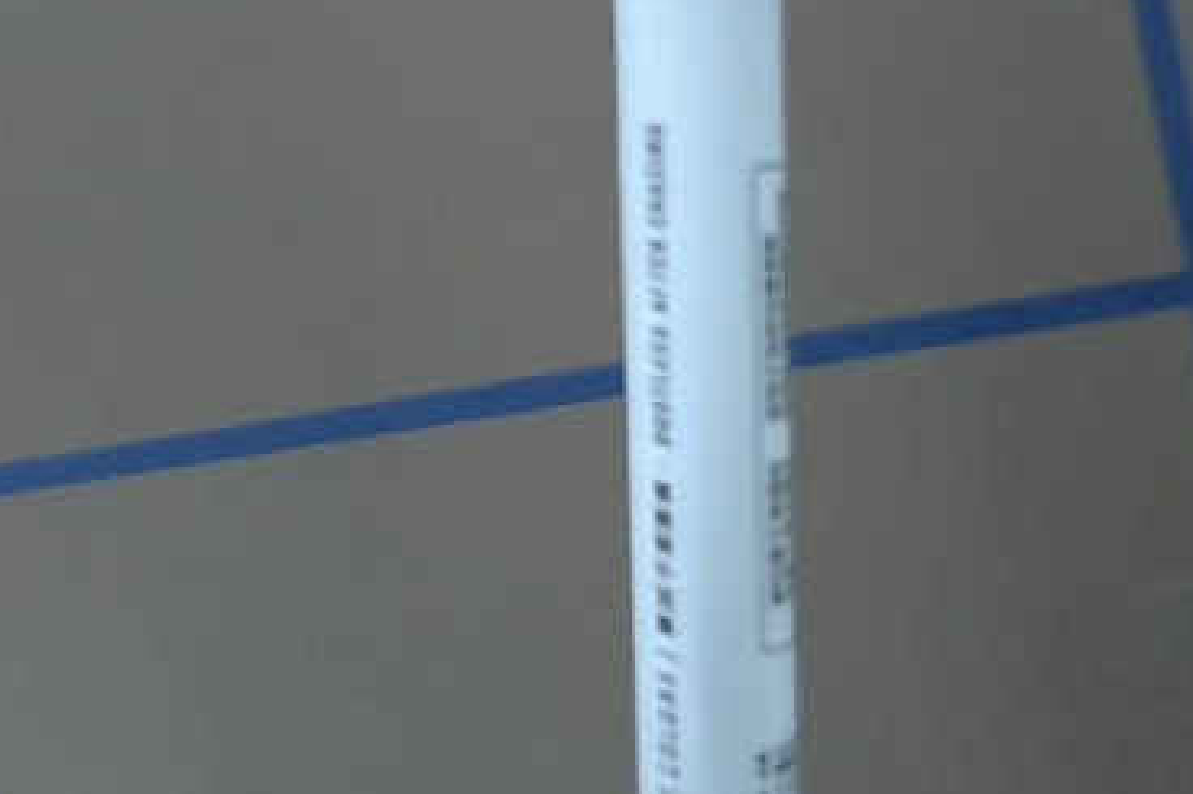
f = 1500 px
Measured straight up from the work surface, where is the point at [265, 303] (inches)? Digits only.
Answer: 0.0
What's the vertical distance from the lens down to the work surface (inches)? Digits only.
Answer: 16.7
